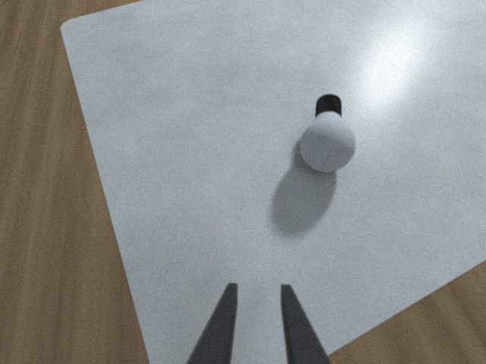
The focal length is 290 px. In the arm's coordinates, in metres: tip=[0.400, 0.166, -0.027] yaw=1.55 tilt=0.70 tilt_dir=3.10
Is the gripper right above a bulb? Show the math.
Bulb: at (328, 137)
Spot straight below the gripper: (257, 303)
Offset right in the picture ≈ 0.032 m
Offset up in the picture ≈ 0.068 m
Picture right, in the arm's axes = (cos(yaw), sin(yaw)) = (cos(1.55), sin(1.55)) = (0.021, 1.000)
Picture up, in the arm's axes = (-sin(yaw), cos(yaw)) = (-1.000, 0.021)
Move = offset right · picture right + offset up · picture up = 0.032 · (0.021, 1.000) + 0.068 · (-1.000, 0.021) = (-0.067, 0.033) m
Target = tip + move = (0.400, 0.166) + (-0.067, 0.033) = (0.333, 0.199) m
Distance to move = √((-0.067)² + 0.033²) = 0.075 m
Lined up (within 0.02 m)? 0.075 ≥ 0.02, so no
